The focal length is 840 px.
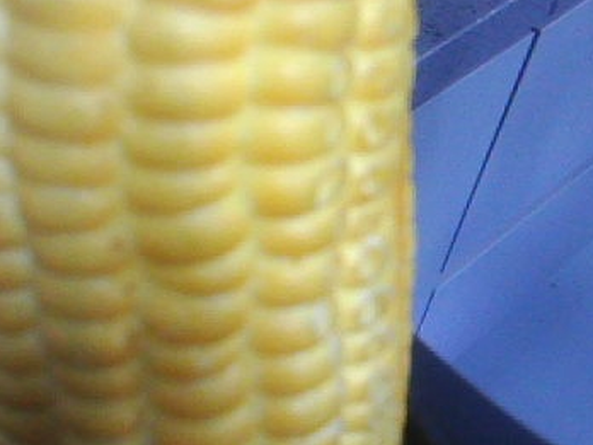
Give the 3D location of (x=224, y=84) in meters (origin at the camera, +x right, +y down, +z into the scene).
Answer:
(-0.005, -0.010, 0.062)

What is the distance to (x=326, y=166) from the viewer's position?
0.07m

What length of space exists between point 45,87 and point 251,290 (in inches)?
0.92

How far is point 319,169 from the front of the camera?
0.07 metres

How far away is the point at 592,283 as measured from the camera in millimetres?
1498

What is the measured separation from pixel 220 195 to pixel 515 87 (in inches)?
26.51

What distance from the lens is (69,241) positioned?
6.5 centimetres

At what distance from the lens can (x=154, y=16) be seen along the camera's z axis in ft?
0.19

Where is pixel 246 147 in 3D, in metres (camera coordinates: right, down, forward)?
(-0.004, -0.006, 0.065)

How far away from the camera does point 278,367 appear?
73mm

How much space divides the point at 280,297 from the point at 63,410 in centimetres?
2.1

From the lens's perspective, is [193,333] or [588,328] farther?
[588,328]

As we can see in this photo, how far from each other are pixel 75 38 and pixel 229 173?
16 millimetres

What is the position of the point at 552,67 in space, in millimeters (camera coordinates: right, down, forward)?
(211, -130, 731)

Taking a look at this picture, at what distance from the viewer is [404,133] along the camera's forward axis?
0.269 ft

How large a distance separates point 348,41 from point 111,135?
0.02 m

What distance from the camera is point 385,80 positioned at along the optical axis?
0.247 feet

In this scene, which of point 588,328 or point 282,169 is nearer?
point 282,169

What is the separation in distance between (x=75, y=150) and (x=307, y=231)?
20 mm

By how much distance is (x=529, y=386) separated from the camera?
137.7cm
